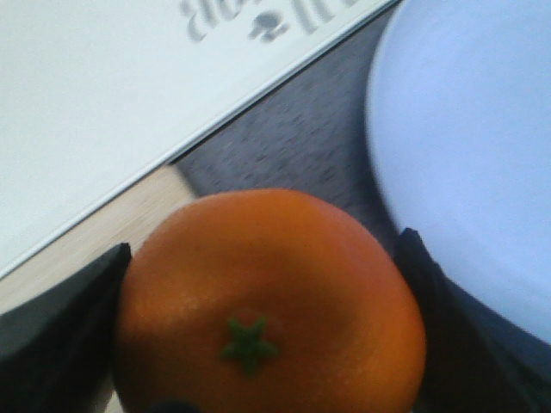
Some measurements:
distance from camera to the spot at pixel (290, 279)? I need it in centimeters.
8.1 cm
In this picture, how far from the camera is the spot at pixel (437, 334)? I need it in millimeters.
89 mm
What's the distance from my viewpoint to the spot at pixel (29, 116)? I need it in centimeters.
23.4 cm
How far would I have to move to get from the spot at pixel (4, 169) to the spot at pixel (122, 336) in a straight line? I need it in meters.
0.179 m
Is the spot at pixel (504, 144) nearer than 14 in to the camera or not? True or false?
true
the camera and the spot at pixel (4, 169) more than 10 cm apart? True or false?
true
